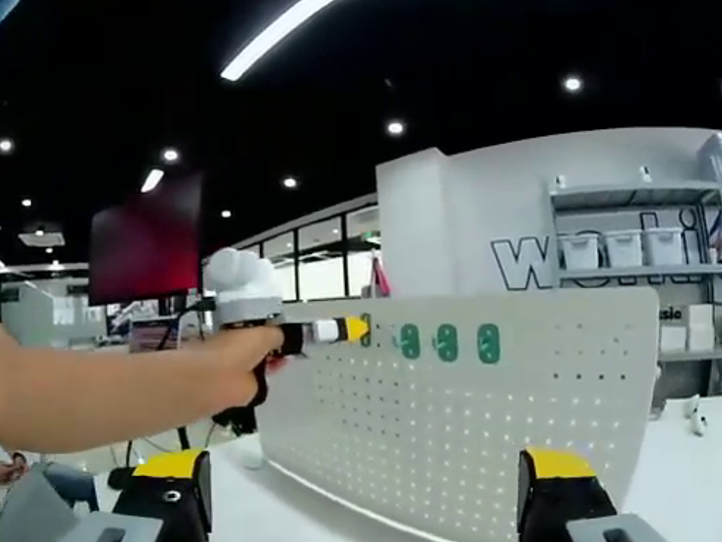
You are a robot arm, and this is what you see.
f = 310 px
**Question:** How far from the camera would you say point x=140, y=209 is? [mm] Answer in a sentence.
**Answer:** The range from the camera to point x=140, y=209 is 813 millimeters.

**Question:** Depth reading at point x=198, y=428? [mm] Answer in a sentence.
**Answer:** From the look of it, point x=198, y=428 is 2447 millimeters from the camera.

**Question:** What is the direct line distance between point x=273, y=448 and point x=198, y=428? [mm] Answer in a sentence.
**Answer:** The straight-line distance between point x=273, y=448 and point x=198, y=428 is 2573 millimeters.

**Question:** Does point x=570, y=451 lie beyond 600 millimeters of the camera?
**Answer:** No

